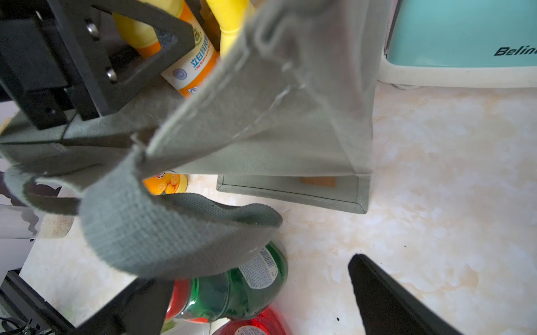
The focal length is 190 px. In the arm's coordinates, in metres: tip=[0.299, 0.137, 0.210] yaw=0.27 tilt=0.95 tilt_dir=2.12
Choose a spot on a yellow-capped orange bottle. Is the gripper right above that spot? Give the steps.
Yellow-capped orange bottle: pixel (185, 74)
Where the gripper would land: (314, 260)
Offset right in the image ~ -0.072 m
Offset up in the image ~ 0.143 m
Image right, in the arm's axes = (cos(yaw), sin(yaw)) = (cos(0.27), sin(0.27)) = (0.964, 0.267)
Image up, in the arm's axes = (-sin(yaw), cos(yaw)) = (-0.267, 0.964)
Move = offset right * image right + offset up * image up = -0.072 * (0.964, 0.267) + 0.143 * (-0.267, 0.964) = (-0.108, 0.119) m
New position = tip + move = (0.299, 0.137) + (-0.108, 0.119) = (0.191, 0.256) m
Distance to move = sqrt((-0.108)**2 + 0.119**2) = 0.161 m
Lined up (within 0.02 m)? 0.161 >= 0.02, so no
